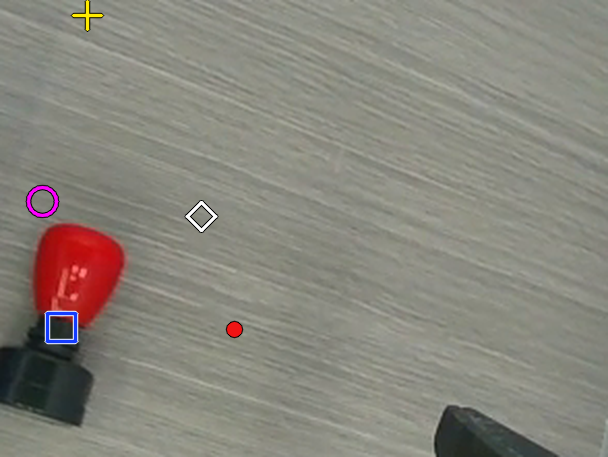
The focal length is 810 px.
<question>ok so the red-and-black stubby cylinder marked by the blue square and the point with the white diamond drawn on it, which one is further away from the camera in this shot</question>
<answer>the point with the white diamond drawn on it</answer>
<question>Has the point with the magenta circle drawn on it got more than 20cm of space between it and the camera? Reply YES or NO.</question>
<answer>YES</answer>
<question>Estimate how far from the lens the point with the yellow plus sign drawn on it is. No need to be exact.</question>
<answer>36cm</answer>
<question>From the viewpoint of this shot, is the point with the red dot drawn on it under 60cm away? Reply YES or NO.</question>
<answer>YES</answer>
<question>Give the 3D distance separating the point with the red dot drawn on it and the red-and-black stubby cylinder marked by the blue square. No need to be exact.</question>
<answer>8cm</answer>
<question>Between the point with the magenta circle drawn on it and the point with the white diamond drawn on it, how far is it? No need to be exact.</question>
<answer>7cm</answer>
